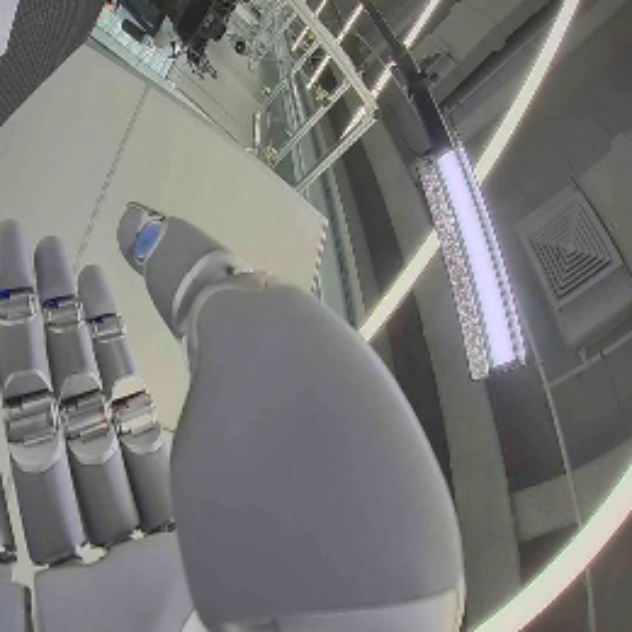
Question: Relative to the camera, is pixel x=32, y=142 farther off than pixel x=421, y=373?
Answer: no

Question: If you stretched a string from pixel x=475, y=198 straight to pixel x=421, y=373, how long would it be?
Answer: ~207.3 cm

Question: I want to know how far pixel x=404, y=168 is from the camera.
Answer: ~296.5 cm

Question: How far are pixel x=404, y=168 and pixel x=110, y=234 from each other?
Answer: ~265.1 cm

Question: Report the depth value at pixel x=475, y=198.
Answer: ~66.3 cm

